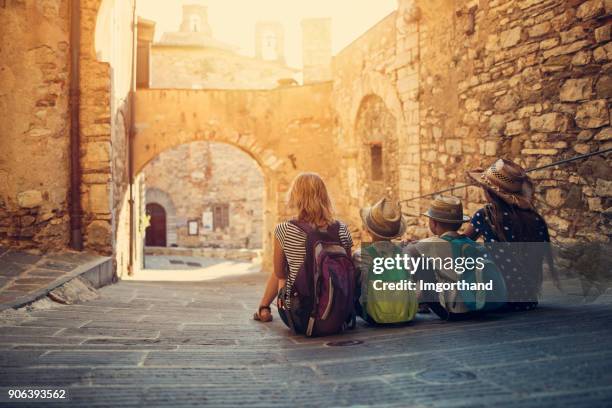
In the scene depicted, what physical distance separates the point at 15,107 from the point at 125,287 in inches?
84.3

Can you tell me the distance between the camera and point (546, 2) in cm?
480

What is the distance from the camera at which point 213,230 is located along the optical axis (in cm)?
2342

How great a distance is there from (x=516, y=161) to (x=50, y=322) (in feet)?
13.4

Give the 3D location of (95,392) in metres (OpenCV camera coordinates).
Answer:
(-0.80, 0.72, 2.17)

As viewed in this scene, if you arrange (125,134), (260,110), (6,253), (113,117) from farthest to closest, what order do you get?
(260,110)
(125,134)
(113,117)
(6,253)

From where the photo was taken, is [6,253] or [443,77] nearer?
[6,253]

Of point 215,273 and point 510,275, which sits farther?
point 215,273

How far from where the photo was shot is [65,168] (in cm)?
606

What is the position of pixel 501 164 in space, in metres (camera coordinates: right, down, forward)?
(1.25, -0.25, 3.65)

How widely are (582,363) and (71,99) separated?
5.50 m

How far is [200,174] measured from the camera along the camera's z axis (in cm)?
2342

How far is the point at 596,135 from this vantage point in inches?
171

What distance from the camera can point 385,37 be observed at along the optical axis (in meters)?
8.44

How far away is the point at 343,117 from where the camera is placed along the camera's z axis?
10.4 metres

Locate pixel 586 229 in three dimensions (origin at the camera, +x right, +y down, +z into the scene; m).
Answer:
(2.19, 0.20, 4.48)

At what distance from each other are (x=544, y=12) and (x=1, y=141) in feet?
17.1

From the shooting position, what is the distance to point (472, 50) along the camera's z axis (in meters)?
6.00

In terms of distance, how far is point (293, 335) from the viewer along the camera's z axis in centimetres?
336

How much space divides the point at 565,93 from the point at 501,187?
1.52 m

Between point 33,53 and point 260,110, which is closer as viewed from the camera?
point 33,53

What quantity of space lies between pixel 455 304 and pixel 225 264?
48.1ft

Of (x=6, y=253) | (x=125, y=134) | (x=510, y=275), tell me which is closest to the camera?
(x=510, y=275)
